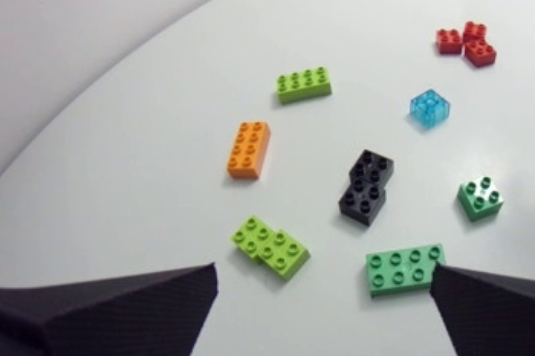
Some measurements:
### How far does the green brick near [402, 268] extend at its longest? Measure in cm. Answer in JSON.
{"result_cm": 5.6}

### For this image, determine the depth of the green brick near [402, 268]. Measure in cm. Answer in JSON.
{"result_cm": 26.3}

